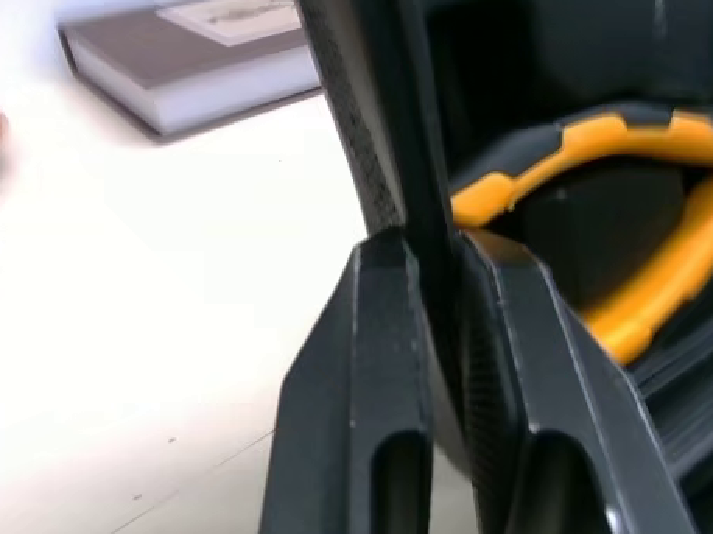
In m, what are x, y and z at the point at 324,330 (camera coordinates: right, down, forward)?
(-0.004, 0.007, 0.071)

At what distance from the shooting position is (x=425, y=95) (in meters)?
0.083

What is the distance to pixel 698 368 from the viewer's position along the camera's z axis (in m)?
0.126

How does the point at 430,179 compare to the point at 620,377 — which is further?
the point at 430,179

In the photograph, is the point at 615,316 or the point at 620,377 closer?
the point at 620,377

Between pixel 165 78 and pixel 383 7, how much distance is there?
356 mm

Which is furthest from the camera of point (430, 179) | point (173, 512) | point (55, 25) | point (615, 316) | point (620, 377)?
point (55, 25)

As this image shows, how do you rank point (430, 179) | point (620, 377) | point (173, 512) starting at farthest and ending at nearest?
1. point (173, 512)
2. point (430, 179)
3. point (620, 377)

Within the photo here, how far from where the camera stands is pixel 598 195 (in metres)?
0.114

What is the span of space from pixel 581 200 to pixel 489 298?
2.09 inches

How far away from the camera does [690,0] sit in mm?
114

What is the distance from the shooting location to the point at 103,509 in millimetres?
182

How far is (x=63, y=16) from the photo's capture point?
46.9 cm

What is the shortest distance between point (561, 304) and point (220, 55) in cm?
40.3

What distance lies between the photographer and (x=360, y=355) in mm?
65

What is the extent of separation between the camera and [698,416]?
11.9 centimetres

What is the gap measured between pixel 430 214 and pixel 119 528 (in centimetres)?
14.3

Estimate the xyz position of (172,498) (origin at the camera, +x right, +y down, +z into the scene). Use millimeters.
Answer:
(-54, 68, 183)

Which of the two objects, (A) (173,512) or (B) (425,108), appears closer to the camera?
(B) (425,108)

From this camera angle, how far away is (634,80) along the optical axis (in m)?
0.107

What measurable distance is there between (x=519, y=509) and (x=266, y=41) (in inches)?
17.10

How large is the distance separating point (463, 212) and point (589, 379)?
4.2 centimetres

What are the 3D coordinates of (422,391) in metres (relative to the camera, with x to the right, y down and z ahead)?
(0.007, 0.013, 0.062)
